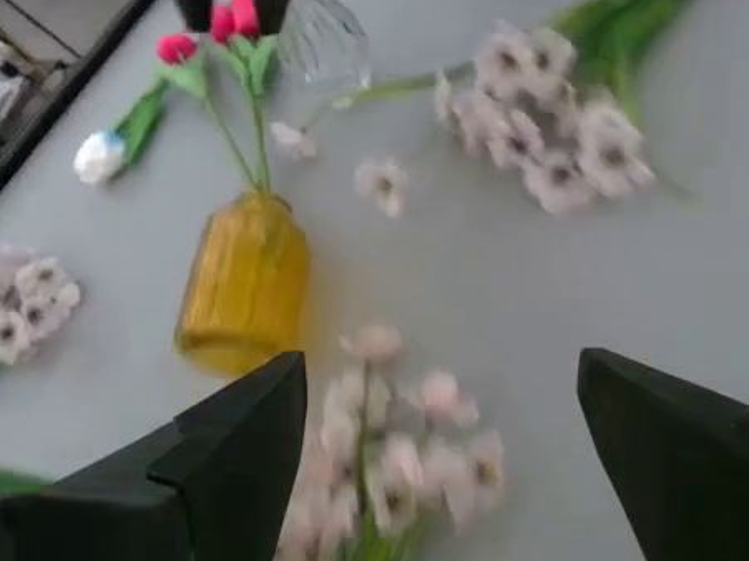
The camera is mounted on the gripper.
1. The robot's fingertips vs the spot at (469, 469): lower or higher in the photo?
higher
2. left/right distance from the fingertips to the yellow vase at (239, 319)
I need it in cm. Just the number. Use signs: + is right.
-8
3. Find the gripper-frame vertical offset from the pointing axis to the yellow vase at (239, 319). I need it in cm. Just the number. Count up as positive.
-5
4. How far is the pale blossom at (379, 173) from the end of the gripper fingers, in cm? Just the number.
19
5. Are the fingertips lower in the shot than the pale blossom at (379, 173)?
yes
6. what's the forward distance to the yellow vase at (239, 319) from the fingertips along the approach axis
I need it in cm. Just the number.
14
